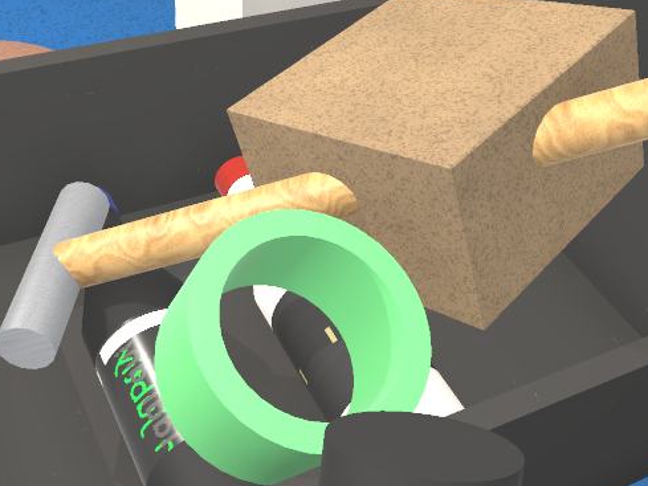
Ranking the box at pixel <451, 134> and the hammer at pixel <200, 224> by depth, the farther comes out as the hammer.
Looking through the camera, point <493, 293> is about 0.397 meters away.
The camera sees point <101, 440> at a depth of 0.464 meters.
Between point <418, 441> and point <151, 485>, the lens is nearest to point <418, 441>.
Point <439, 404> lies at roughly 0.424 meters from the camera.
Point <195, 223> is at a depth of 0.429 meters.
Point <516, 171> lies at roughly 0.385 meters from the camera.
